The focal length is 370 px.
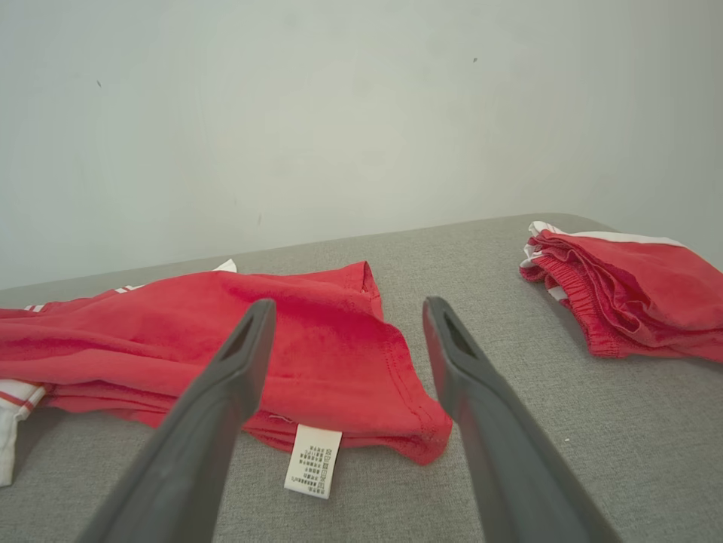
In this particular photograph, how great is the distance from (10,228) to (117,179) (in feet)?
0.764

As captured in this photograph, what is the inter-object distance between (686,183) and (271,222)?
2.500 feet

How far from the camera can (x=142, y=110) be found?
58.2cm

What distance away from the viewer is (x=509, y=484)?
0.194ft

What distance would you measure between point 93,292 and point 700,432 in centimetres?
56.2

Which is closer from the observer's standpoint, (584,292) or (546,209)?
(584,292)

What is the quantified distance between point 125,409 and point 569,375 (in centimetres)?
29.5

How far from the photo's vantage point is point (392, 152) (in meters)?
0.627

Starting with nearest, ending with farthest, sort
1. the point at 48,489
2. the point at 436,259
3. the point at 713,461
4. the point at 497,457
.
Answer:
1. the point at 497,457
2. the point at 713,461
3. the point at 48,489
4. the point at 436,259

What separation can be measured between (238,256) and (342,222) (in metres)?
0.228

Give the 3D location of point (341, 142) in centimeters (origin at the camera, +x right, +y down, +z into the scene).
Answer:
(-3.3, -21.0, 61.7)

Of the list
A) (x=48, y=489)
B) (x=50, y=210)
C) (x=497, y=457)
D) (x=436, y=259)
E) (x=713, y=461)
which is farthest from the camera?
(x=50, y=210)

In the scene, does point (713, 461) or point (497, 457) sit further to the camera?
point (713, 461)

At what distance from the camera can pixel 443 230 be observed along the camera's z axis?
491 millimetres

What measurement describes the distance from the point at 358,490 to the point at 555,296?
228 mm

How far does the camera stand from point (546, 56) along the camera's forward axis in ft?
1.895

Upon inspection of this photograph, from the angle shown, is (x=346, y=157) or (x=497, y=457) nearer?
(x=497, y=457)

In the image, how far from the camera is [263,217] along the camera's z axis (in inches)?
25.92

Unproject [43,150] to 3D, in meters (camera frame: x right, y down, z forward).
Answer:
(-0.519, -0.198, 0.593)

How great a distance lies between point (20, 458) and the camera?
0.725ft

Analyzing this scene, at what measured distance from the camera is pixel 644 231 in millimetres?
698

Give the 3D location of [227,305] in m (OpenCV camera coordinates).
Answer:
(-0.106, 0.026, 0.288)

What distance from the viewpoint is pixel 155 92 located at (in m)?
0.573
